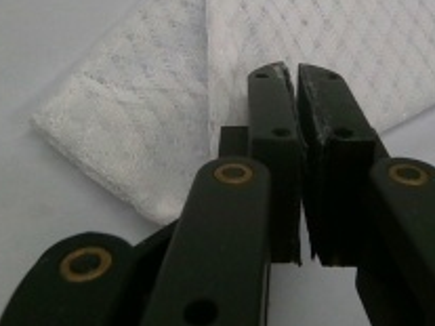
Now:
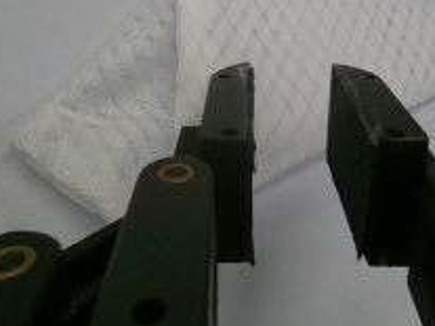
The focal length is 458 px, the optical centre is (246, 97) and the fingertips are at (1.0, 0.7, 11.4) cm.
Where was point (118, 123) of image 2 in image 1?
[150, 97]
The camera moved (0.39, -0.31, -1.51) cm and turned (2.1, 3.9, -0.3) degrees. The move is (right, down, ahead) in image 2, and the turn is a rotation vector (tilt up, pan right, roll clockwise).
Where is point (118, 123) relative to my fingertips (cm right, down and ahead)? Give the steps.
Same point in image 1: (150, 97)
Lens distortion: small, but the point shifts too little to triangulate reliably
Estimated depth ≈ 11.9 cm
Right of the camera = (x − centre x) × depth ÷ focal length = (118 − 246) × 11.9 ÷ 458 = -3.3 cm
Down from the camera = (y − centre y) × depth ÷ focal length = (123 − 97) × 11.9 ÷ 458 = 0.7 cm
From the fingertips = (right, down, depth) − fingertips = (-3.3, 0.7, 11.9) − (1.0, 0.7, 11.4) = (-4.3, 0.0, 0.5) cm
Between the fingers? maybe
